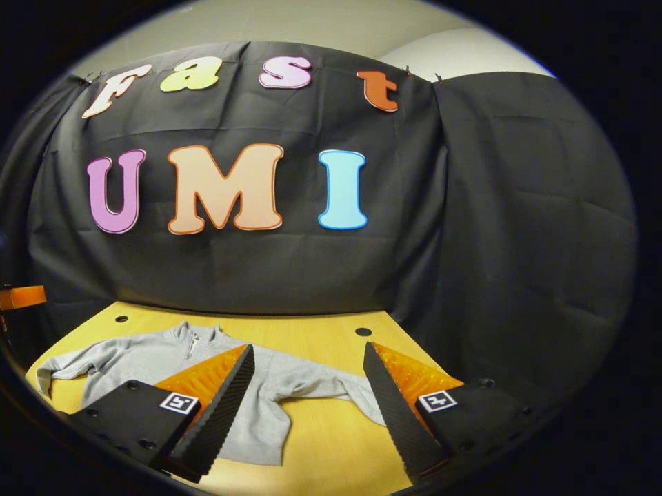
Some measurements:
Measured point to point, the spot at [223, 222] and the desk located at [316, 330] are 48.2 centimetres apart.
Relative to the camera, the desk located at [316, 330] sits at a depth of 65.4 centimetres.
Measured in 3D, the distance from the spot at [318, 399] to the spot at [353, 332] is 31.9 centimetres.
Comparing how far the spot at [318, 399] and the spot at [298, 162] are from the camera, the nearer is the spot at [318, 399].
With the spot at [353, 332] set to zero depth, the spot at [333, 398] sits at -29.3 centimetres.
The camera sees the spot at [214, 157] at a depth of 57.2 centimetres.
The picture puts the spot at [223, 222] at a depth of 61.8 centimetres.
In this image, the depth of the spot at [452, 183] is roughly 86.5 centimetres.
